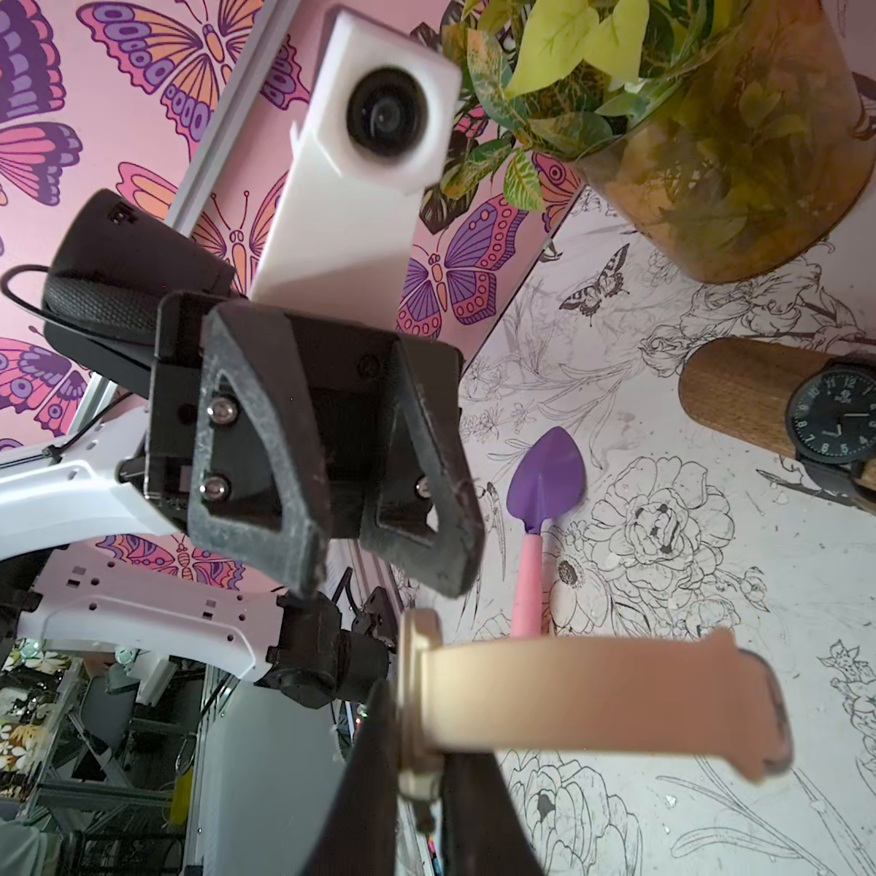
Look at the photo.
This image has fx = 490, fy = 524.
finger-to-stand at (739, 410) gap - 24.7 centimeters
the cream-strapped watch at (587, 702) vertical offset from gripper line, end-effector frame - up 2.4 centimeters
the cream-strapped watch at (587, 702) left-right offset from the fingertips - right 2.4 centimeters
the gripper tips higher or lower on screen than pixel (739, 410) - lower
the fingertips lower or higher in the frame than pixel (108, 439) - lower
